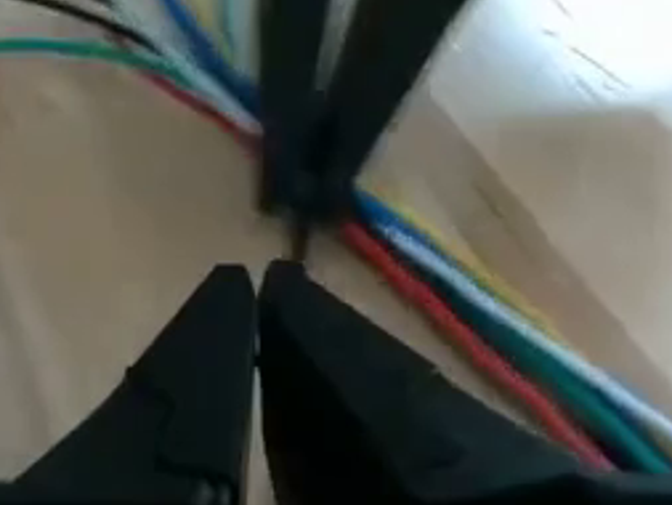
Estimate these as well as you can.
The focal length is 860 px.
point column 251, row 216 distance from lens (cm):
16.0
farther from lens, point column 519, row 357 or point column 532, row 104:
point column 532, row 104
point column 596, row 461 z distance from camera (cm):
14.7
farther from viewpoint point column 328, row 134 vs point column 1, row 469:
point column 328, row 134
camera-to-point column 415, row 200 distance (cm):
16.9
